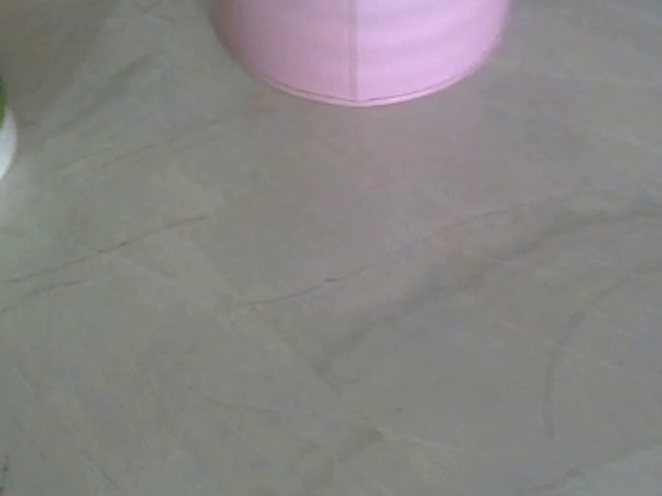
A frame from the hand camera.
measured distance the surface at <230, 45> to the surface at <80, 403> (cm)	12.8
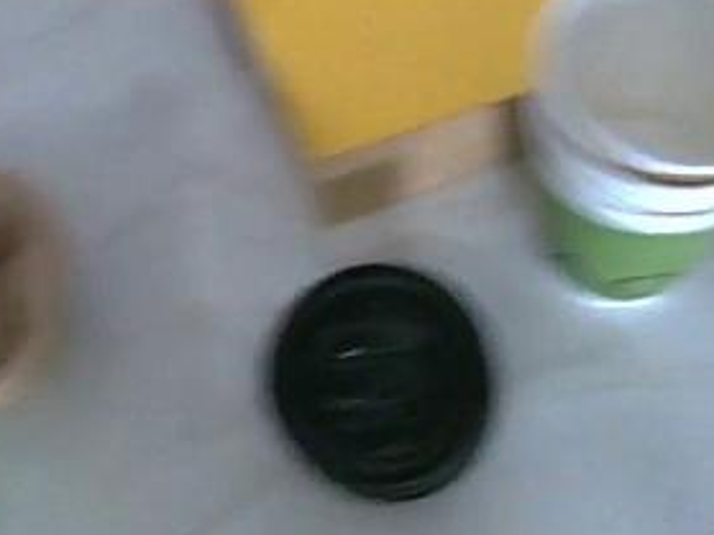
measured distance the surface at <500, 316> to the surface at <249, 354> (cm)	11.1
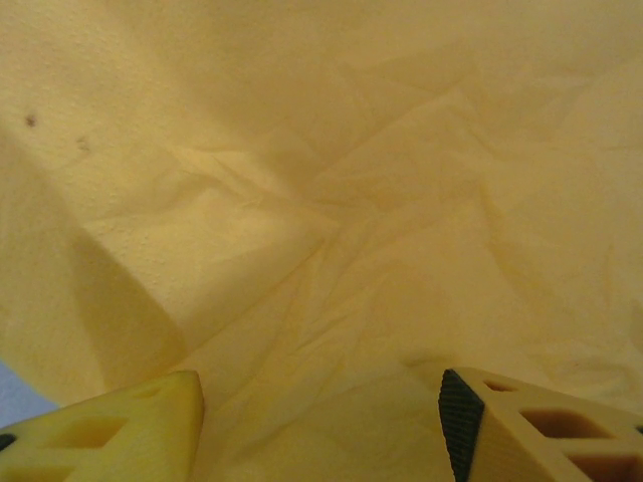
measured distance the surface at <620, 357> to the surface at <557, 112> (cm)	6.7
